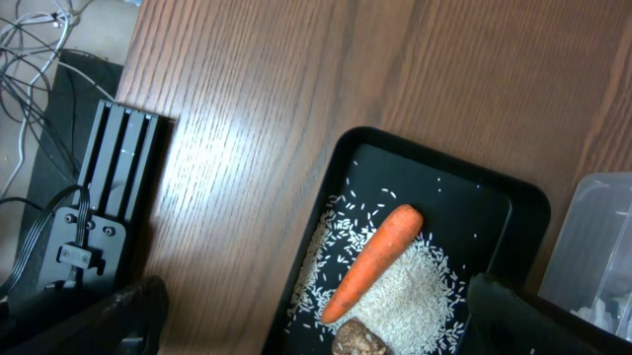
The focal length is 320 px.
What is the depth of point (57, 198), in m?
0.278
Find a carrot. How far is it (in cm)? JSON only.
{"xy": [391, 240], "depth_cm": 28.0}
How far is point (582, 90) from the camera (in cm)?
29.5
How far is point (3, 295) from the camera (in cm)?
26.4
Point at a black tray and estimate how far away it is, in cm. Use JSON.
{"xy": [472, 201], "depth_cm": 29.8}
